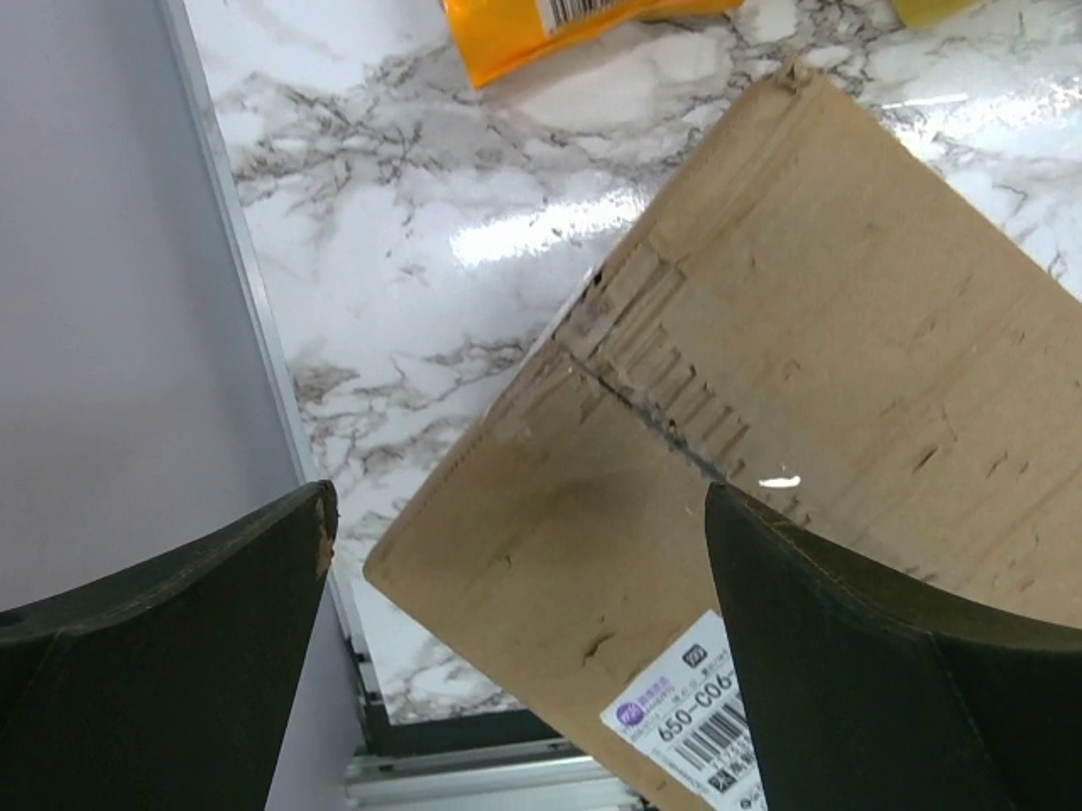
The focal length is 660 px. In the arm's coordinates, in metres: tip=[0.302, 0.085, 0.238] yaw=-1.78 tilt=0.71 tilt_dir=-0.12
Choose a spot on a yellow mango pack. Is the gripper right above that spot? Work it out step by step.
Yellow mango pack: at (501, 34)
Spot straight below the gripper: (532, 460)
Error right in the picture ≈ -0.026 m
Error up in the picture ≈ 0.158 m
Picture right, in the arm's axes = (cos(yaw), sin(yaw)) = (cos(-1.78), sin(-1.78)) = (-0.208, -0.978)
Picture up, in the arm's axes = (-sin(yaw), cos(yaw)) = (0.978, -0.208)
Move = error right * picture right + error up * picture up = -0.026 * (-0.208, -0.978) + 0.158 * (0.978, -0.208) = (0.160, -0.007) m
Target = tip + move = (0.302, 0.085) + (0.160, -0.007) = (0.462, 0.078) m
Length of the move = sqrt(0.160^2 + (-0.007)^2) = 0.160 m
Lined up (within 0.02 m)? 0.160 >= 0.02, so no
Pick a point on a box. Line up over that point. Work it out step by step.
Box: at (808, 330)
Spot straight below the gripper: (532, 460)
Error right in the picture ≈ 0.071 m
Error up in the picture ≈ 0.037 m
Picture right, in the arm's axes = (cos(yaw), sin(yaw)) = (cos(-1.78), sin(-1.78)) = (-0.208, -0.978)
Picture up, in the arm's axes = (-sin(yaw), cos(yaw)) = (0.978, -0.208)
Move = error right * picture right + error up * picture up = 0.071 * (-0.208, -0.978) + 0.037 * (0.978, -0.208) = (0.021, -0.077) m
Target = tip + move = (0.302, 0.085) + (0.021, -0.077) = (0.323, 0.008) m
Length of the move = sqrt(0.021^2 + (-0.077)^2) = 0.080 m
Already lined up (within 0.02 m)? 0.080 >= 0.02, so no
